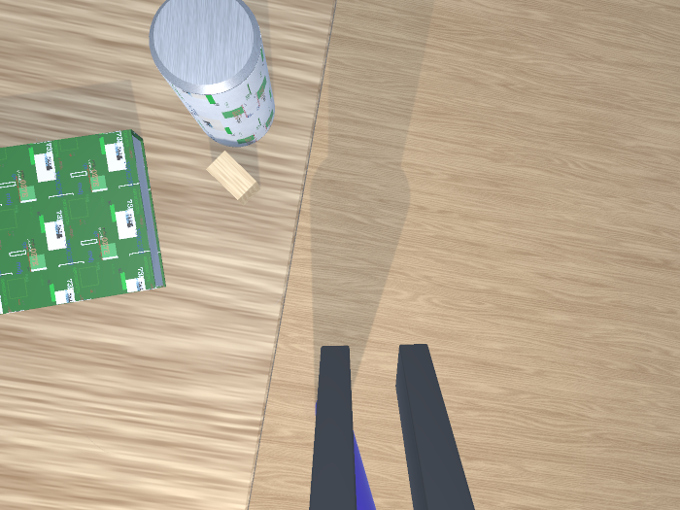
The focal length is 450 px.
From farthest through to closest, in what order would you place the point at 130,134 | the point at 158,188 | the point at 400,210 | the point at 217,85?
the point at 400,210 > the point at 158,188 > the point at 130,134 > the point at 217,85

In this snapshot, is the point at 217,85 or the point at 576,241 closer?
the point at 217,85

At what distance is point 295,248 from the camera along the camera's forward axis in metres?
1.31

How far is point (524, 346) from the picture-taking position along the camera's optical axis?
1349mm

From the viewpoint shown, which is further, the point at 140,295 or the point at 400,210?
the point at 400,210

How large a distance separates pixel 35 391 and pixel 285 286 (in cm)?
22.0

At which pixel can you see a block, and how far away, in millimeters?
(233,178), 352 millimeters

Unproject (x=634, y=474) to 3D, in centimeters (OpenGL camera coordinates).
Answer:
(88.6, -66.0, -136.0)

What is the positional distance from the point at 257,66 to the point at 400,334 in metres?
1.13

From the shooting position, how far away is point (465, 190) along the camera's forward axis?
135.4cm

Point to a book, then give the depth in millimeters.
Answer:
[70, 222], 347 millimeters

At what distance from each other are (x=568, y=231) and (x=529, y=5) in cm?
70.7

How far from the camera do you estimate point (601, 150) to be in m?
1.39

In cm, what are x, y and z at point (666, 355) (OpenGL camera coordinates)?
(99.7, -30.5, -138.1)

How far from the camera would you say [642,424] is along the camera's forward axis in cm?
136.7

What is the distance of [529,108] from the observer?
1377 millimetres

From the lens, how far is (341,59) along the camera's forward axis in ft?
4.40

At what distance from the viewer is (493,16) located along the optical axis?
137.9 centimetres

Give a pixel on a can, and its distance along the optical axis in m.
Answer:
(215, 64), 0.264 m

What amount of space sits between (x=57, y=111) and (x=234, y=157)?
151mm
